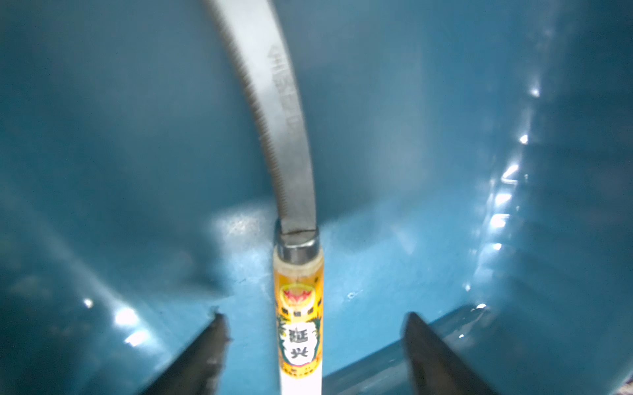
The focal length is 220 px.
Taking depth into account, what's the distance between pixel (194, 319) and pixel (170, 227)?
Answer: About 4.7 cm, straight-line.
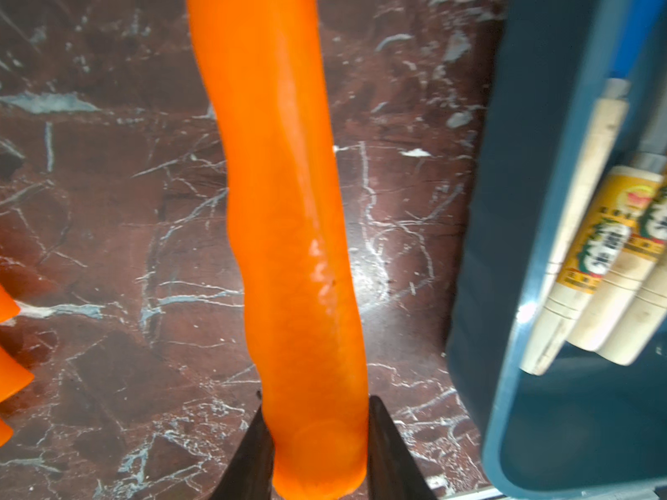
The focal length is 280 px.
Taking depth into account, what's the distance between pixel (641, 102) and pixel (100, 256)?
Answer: About 30.4 cm, straight-line.
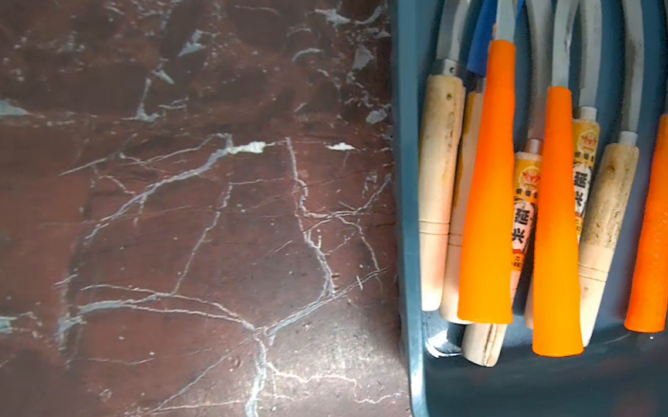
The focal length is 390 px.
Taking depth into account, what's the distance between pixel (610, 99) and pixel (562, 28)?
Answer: About 6.6 cm, straight-line.
